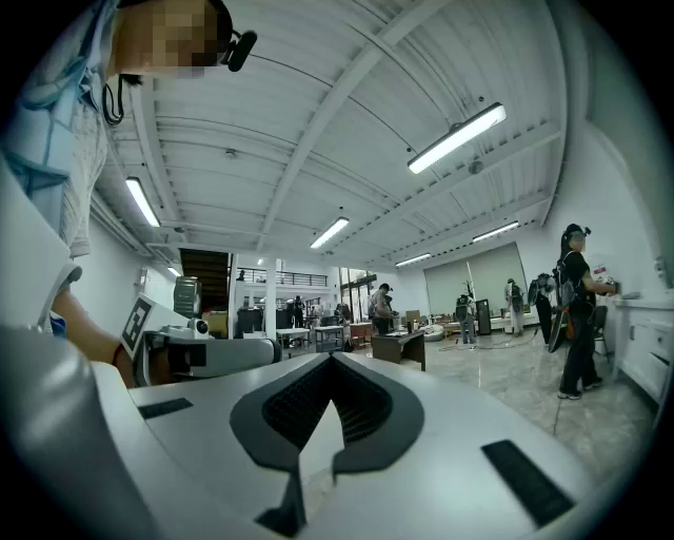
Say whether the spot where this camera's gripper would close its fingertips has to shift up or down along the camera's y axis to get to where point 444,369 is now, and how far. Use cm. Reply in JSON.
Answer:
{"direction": "down", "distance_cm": 156.4}

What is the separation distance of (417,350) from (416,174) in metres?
2.75

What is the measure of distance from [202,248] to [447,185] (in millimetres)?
4851

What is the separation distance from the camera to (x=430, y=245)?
12.869 feet

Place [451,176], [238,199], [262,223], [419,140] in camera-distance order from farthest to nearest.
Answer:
1. [262,223]
2. [238,199]
3. [451,176]
4. [419,140]

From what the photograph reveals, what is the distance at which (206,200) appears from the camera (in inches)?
80.14

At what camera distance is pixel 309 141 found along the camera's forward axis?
4.230 ft

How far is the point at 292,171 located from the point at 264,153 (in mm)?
400

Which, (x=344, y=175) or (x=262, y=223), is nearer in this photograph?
(x=344, y=175)

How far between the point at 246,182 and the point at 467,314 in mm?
5256

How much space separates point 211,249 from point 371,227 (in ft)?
11.97

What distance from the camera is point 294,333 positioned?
3.57 m

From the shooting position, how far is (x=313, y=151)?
155.9 cm

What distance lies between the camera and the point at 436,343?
3.93 meters

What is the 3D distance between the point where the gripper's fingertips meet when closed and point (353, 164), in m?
2.24

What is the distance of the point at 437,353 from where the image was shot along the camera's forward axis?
3.04 metres

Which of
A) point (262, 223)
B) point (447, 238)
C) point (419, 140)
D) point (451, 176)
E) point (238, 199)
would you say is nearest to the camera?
point (419, 140)

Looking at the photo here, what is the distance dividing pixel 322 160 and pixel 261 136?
0.76 meters

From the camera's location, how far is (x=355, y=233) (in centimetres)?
357.4

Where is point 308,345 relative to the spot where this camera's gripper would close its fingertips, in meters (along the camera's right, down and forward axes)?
(-0.705, 1.954, 4.189)

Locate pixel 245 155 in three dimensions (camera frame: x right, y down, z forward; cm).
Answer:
(-102.9, -141.9, 147.0)

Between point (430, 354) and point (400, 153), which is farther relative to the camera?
point (430, 354)

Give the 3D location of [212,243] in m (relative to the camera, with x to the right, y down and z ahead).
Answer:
(-2.895, -0.776, 3.225)

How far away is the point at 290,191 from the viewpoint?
2.17 m

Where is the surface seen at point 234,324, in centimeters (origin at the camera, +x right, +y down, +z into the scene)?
(-240.1, 119.1, 341.0)

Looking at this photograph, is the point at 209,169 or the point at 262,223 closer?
the point at 209,169

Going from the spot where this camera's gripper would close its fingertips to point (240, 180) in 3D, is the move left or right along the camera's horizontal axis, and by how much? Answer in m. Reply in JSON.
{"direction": "left", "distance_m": 1.272}
